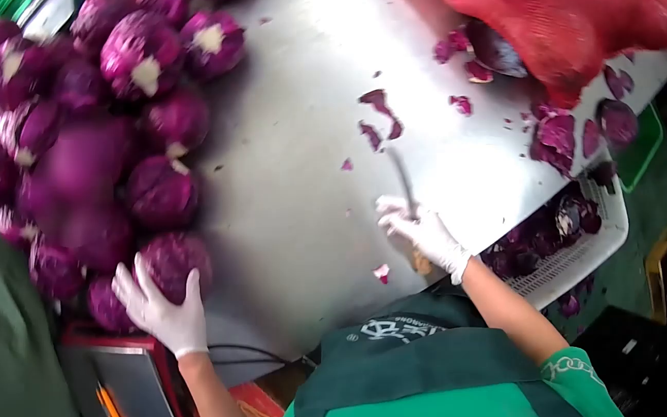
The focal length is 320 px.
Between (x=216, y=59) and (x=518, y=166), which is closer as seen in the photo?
(x=216, y=59)

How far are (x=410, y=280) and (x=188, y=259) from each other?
33.4 centimetres

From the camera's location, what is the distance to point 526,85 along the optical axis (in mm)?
474

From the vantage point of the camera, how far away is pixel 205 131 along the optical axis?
464 millimetres

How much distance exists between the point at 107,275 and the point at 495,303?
544mm

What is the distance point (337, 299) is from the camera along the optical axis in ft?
1.611

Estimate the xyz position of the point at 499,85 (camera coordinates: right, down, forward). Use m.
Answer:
(0.302, -0.220, 0.486)

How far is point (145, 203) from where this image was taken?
38.6 cm

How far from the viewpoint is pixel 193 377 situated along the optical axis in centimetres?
33.0

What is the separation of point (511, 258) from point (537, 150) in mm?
551

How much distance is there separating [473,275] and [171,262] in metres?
0.404

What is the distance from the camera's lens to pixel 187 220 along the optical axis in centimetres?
44.6

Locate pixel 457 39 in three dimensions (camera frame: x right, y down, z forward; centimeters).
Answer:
(22.9, -30.8, 48.9)

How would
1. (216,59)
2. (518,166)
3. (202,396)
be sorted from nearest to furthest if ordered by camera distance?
(202,396)
(216,59)
(518,166)

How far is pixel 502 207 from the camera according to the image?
0.490 meters

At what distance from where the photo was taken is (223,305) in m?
0.514

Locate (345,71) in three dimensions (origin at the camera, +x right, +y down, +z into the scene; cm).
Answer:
(2.2, -23.2, 50.5)

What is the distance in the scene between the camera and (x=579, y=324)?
3.441ft

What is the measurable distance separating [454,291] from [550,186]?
0.270m

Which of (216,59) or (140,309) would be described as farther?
(216,59)

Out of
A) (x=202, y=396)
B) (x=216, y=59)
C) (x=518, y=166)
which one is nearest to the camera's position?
(x=202, y=396)

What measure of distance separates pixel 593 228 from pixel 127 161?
1247mm
